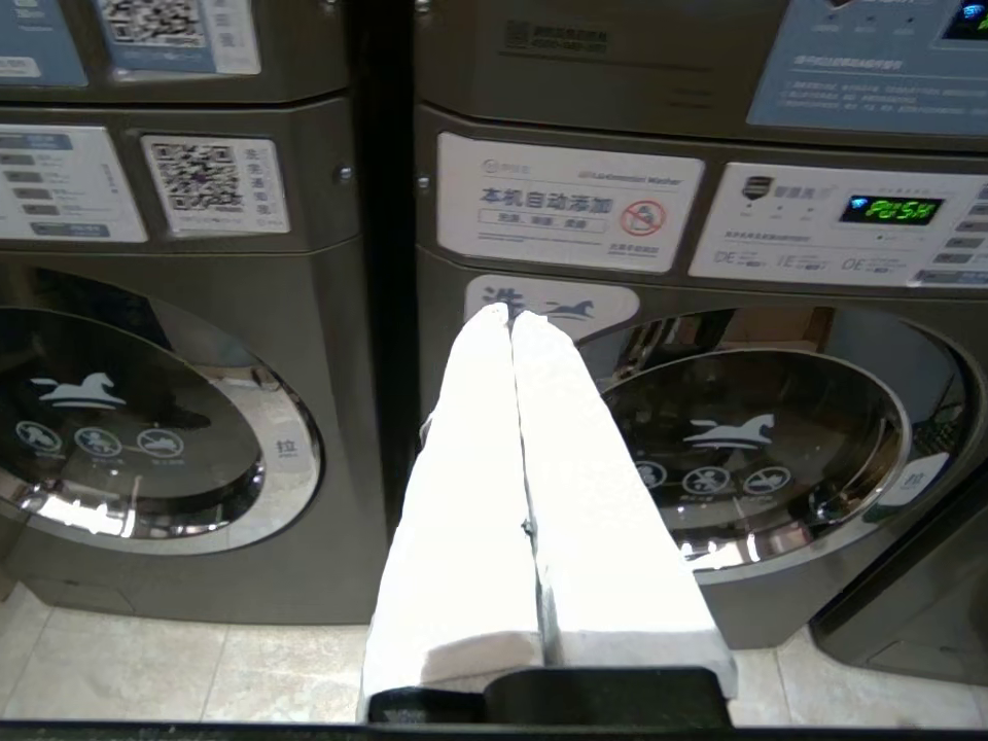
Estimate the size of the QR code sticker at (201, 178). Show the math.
Actual size ≈ 6.3 cm
Edges: (160, 178), (240, 178)
Size in pixels = 240 − 160 = 80 px
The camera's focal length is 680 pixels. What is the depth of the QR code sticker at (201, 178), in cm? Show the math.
Depth = focal length × actual size / size in pixels = 680 × 6.3 / 80 = 53.5 cm
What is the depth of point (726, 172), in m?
0.483
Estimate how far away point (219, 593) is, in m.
1.113
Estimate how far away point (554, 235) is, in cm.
54.0
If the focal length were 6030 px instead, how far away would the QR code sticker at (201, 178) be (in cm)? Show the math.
Depth = focal length × actual size / size in pixels = 6030 × 6.3 / 80 = 474.9 cm
